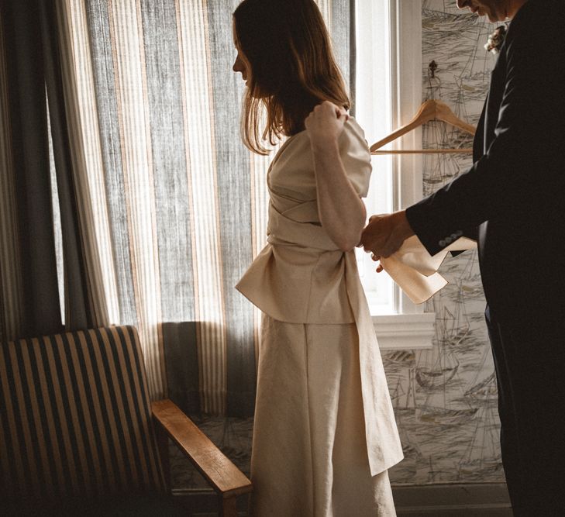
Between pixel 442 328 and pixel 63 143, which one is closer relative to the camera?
pixel 63 143

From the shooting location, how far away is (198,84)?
1.67m

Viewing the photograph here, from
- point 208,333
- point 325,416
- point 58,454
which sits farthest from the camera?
point 208,333

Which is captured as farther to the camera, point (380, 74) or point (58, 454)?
point (380, 74)

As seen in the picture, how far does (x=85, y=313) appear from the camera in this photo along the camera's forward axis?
1.68 meters

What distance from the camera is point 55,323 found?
1.66 m

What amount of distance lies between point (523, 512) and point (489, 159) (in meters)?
0.83

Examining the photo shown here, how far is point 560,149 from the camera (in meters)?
0.98

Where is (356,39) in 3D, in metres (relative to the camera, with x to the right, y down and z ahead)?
(0.25, -0.74, 1.74)

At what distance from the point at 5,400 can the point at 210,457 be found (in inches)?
24.5

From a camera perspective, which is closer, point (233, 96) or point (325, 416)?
point (325, 416)

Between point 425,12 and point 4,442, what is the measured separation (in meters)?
1.87

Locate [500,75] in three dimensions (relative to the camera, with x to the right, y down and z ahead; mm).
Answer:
(469, -394, 1111)

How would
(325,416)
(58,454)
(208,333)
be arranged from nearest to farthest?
(325,416)
(58,454)
(208,333)

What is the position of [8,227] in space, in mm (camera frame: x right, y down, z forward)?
(-860, -97, 1619)

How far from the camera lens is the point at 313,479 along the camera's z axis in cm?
118

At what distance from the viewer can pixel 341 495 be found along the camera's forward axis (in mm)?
1213

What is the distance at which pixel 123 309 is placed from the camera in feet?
5.74

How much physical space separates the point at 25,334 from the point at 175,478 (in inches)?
30.8

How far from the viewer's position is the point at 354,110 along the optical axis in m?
1.77

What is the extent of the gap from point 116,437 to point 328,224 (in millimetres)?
966

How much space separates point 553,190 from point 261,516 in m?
0.98

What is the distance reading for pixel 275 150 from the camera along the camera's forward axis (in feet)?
5.54
